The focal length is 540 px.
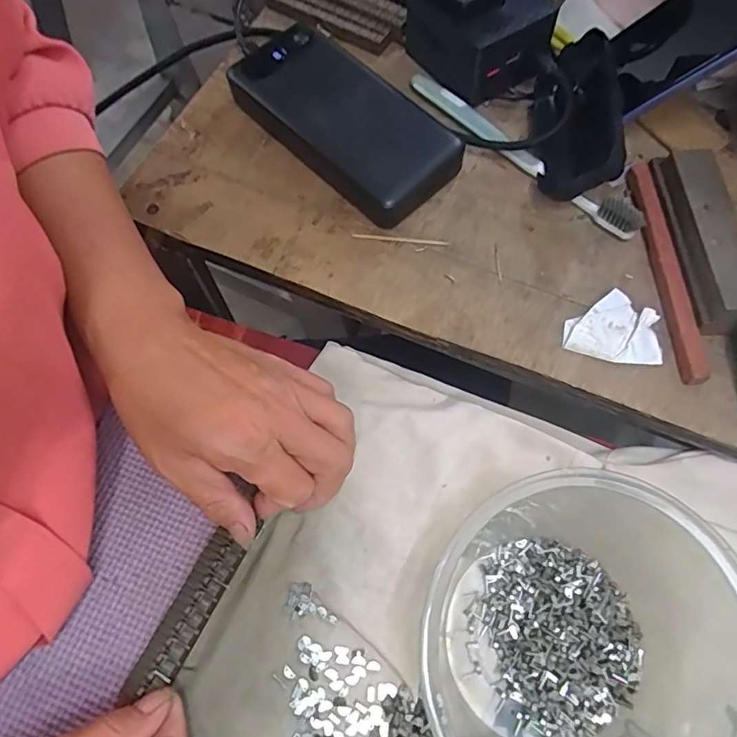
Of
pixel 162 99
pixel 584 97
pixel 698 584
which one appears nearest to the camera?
pixel 698 584

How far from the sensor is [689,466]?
0.30 metres

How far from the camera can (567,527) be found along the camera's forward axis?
0.948 ft

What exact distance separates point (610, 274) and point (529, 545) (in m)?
0.17

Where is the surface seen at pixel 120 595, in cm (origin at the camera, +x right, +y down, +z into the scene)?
(-12.9, 11.9, 28.7)

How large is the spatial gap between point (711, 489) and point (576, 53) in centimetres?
28.9

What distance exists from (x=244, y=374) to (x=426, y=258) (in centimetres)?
13.4

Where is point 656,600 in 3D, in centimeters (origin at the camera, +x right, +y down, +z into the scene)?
(14.9, 12.0, 27.2)

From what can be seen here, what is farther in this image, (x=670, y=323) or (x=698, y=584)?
(x=670, y=323)

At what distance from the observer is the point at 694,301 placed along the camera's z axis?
29.9 cm

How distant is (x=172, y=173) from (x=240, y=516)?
0.750 feet

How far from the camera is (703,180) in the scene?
31.0 cm

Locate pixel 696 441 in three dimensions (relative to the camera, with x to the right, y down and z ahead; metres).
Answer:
(0.181, 0.041, 0.291)

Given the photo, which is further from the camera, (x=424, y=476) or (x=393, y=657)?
(x=424, y=476)

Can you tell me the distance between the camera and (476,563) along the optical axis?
0.29m

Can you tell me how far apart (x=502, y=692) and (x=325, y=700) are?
89mm

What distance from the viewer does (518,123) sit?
14.88 inches

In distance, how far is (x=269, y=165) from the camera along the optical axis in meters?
0.36

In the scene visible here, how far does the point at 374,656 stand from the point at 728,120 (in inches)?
16.21

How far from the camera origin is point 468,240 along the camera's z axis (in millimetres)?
334

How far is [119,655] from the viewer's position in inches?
10.90

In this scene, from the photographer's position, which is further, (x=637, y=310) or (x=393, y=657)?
(x=637, y=310)

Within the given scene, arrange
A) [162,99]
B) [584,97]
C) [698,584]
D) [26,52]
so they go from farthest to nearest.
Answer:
[162,99], [584,97], [26,52], [698,584]
